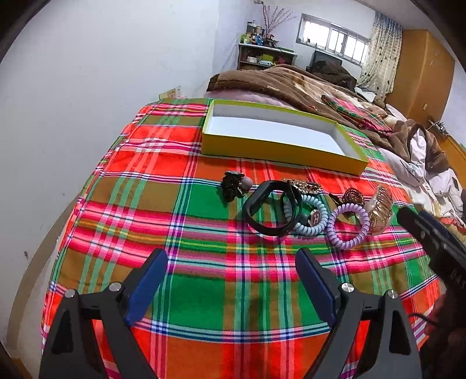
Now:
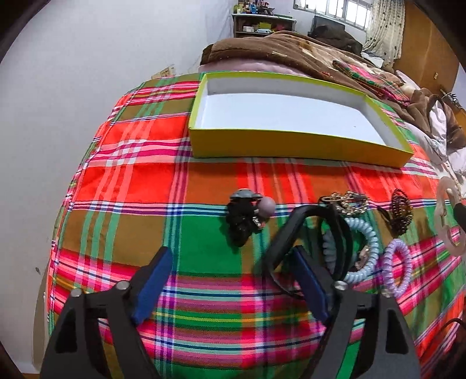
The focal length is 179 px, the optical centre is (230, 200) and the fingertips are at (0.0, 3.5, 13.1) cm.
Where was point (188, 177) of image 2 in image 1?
[197, 164]
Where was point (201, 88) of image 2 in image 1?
[210, 110]
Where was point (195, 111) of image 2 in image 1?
[206, 124]
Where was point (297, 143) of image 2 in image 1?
[271, 150]
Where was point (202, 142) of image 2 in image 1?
[209, 143]
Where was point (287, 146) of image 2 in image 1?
[264, 151]
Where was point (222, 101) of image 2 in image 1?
[224, 120]
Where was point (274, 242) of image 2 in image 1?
[249, 197]
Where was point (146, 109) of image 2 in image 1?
[165, 119]
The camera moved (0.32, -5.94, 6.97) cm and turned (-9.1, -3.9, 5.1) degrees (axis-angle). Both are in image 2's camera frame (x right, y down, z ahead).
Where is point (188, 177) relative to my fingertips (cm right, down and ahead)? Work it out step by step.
Same point in image 1: (197, 164)
Lens distortion: small
With the camera's turn undone = (197, 164) rotated by (9.1, 3.9, -5.1) degrees = (204, 136)
Disparity in y = 136 - 177 = -41 px
Pixels from centre = 136 - 200 = -64 px
Depth = (focal length * move down - pixels from centre * move ahead) / disparity = (179 * (-5.94) - (-64) * 6.97) / (-41) = (-1063.26 - (-446.08)) / (-41) = -617.18 / (-41) = 15.1 cm
Right of the camera = (x - centre x) * depth / focal length = (188 - 230) * 15.1 / 179 = -3.5 cm
Down from the camera = (y - centre y) * depth / focal length = (177 - 200) * 15.1 / 179 = -1.9 cm
Offset = (right, down, depth) - fingertips = (-3.5, -1.9, 15.1) - (0.0, 3.5, 13.1) = (-3.5, -5.4, 2.0) cm
Would closing now pinch that exact spot? no
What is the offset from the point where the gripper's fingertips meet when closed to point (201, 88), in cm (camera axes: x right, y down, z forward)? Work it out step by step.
Same point in image 1: (210, 110)
Lens distortion: too large to triangulate
Depth by eye ≈ 18.9 cm
Right of the camera ≈ -3.5 cm
Down from the camera ≈ -13.9 cm
Offset = (right, down, depth) - fingertips = (-3.5, -13.9, 18.9) - (0.0, 3.5, 13.1) = (-3.5, -17.4, 5.8) cm
Would closing now pinch that exact spot? no
